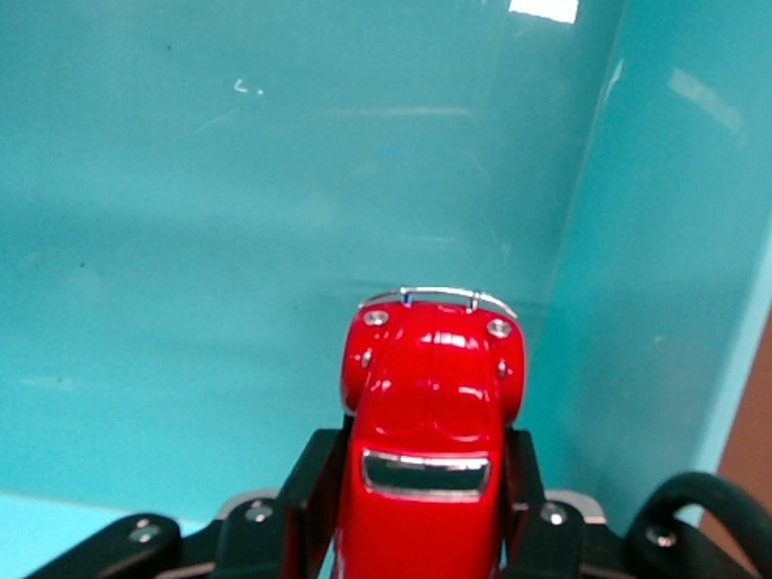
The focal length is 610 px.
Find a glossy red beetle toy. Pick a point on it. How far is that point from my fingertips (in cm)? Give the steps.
Where the fingertips would meet: pixel (424, 462), depth ≈ 16.4 cm
Glossy red beetle toy: pixel (434, 364), depth ≈ 13.8 cm
Ahead = object depth − fingertip depth = 13.8 − 16.4 = -2.6 cm
Right of the fingertips ≈ 0.4 cm
Down from the fingertips ≈ -3.2 cm
Distance = √(ahead² + right² + down²) = √((-2.6)² + 0.4² + (-3.2)²) = 4.1 cm
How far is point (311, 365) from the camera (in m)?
0.21
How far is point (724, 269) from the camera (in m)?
0.13
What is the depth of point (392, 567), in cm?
12.0
